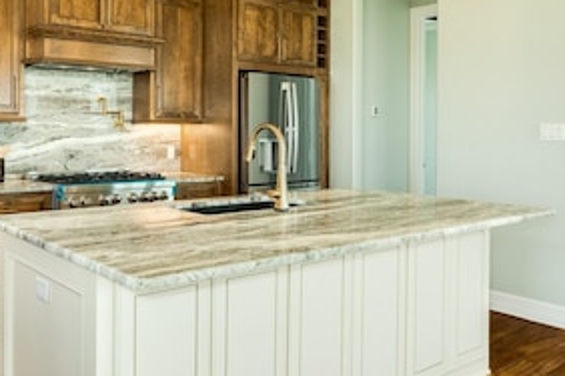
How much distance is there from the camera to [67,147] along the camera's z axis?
4277mm

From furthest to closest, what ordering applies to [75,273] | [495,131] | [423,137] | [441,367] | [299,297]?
[423,137], [495,131], [441,367], [299,297], [75,273]

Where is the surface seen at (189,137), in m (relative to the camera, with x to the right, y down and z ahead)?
(-0.77, -0.42, 4.87)

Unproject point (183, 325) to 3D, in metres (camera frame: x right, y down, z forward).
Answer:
(-0.31, 0.41, 1.87)

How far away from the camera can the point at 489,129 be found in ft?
13.8

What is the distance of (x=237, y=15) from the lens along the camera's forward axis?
173 inches

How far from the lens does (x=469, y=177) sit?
171 inches

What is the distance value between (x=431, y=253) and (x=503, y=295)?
1749 millimetres

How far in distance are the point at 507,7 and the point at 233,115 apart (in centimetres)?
194

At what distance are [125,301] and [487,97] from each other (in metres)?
3.18

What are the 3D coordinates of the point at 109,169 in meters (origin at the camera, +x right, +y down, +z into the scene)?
(-1.33, -0.15, 4.51)

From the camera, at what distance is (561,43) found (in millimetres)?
3848

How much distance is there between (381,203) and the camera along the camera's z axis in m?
2.93

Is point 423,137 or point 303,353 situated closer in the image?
point 303,353

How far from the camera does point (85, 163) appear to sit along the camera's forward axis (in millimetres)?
4379

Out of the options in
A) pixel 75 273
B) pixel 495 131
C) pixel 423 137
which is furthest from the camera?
pixel 423 137

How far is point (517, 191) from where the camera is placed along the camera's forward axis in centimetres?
413

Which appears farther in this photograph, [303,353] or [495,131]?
[495,131]

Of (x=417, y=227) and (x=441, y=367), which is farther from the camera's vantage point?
(x=441, y=367)

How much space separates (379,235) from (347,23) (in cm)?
332

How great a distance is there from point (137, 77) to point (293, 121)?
1.27 m

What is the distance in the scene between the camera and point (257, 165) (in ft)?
15.2

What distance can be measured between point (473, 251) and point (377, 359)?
785mm
